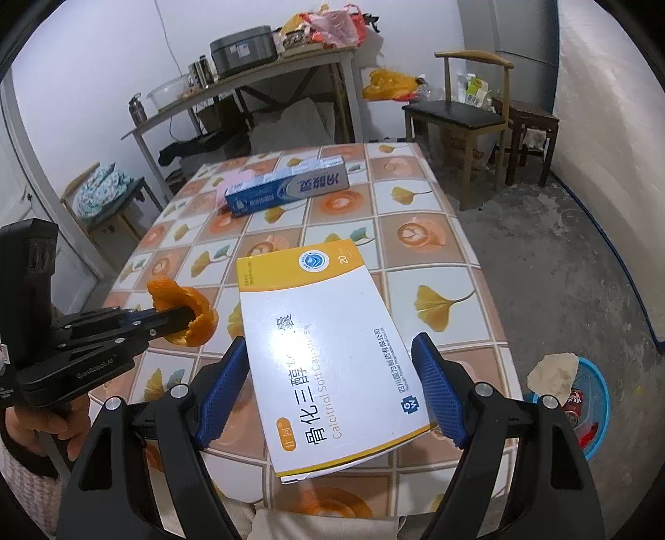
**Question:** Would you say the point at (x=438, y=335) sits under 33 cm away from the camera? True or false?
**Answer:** True.

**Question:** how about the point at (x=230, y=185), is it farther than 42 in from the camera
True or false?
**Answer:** False.

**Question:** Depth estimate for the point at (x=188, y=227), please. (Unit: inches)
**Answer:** 17.1 in.

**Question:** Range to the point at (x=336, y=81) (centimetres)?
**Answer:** 126.1 cm.

